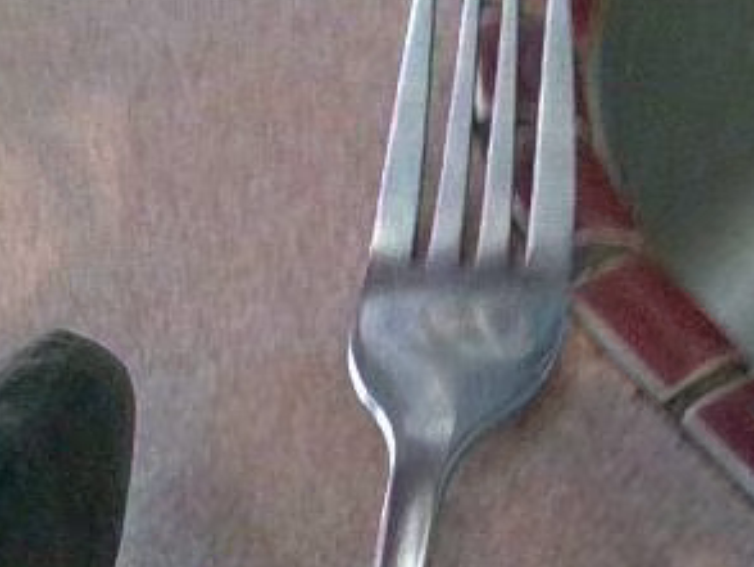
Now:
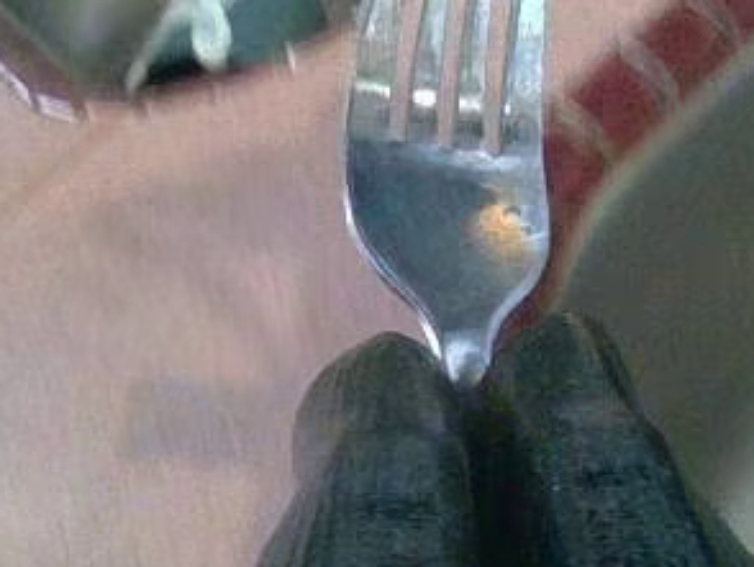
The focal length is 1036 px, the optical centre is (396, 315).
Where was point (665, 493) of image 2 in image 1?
on the gripper
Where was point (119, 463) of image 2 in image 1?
[12, 92]
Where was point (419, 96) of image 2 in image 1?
out of view
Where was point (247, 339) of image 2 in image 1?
out of view
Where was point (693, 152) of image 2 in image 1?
out of view
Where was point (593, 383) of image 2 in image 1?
on the gripper
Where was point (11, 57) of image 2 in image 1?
out of view
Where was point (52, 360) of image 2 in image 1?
out of view
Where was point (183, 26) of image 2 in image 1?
out of view
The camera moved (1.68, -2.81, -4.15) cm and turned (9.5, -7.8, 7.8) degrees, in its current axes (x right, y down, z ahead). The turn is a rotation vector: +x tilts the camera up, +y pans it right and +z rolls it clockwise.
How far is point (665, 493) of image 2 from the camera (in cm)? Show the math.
In image 1: it moves with the camera, so can't triangulate
Depth ≈ 6.8 cm
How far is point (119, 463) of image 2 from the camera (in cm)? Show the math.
In image 1: (12, 92)
Lens distortion: small
Without the rotation = (12, 92) rotated by (-9.5, 7.8, -7.8) degrees = (157, 314)
Parallax in y = 314 - 463 = -149 px
Pixels from centre = 314 - 315 = -1 px
Depth = (focal length × move down - pixels from centre × move ahead) / parallax = (1036 × (-2.81) - (-1) × (-4.15)) / (-149) = (-2911.16 - 4.15) / (-149) = -2915.31 / (-149) = 19.6 cm
